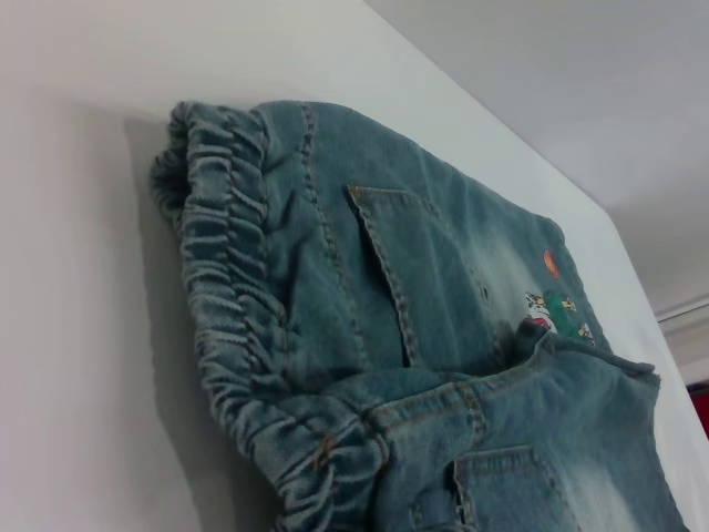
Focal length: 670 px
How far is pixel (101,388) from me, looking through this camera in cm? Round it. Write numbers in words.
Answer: Twenty centimetres
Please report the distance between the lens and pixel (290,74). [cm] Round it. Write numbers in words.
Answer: Thirty-seven centimetres
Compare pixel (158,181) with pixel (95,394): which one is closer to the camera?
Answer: Pixel (95,394)
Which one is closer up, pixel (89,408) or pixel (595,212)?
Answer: Pixel (89,408)
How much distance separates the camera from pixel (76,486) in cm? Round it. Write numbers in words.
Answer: Eighteen centimetres
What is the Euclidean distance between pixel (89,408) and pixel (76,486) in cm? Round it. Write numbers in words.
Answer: Two centimetres
